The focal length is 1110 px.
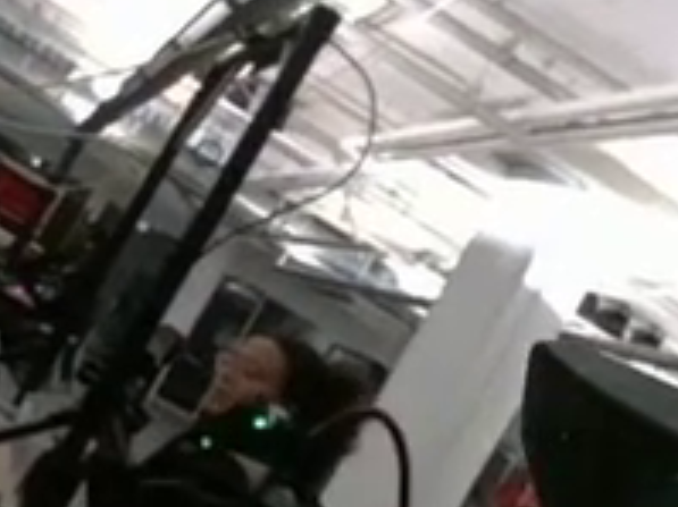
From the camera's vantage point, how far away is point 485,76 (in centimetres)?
508.0

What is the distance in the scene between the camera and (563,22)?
4511mm

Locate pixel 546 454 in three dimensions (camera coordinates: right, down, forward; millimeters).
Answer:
(18, 18, 108)

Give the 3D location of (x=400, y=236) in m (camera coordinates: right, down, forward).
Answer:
(0.268, -0.086, 5.558)

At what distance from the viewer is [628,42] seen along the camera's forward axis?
440.7cm

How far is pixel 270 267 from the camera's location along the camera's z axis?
212.79 inches

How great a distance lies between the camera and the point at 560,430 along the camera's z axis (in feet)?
0.35

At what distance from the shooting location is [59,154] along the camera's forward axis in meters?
5.12

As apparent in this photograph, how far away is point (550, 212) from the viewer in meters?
5.18

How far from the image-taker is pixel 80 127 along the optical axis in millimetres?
5041

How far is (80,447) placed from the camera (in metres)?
1.96
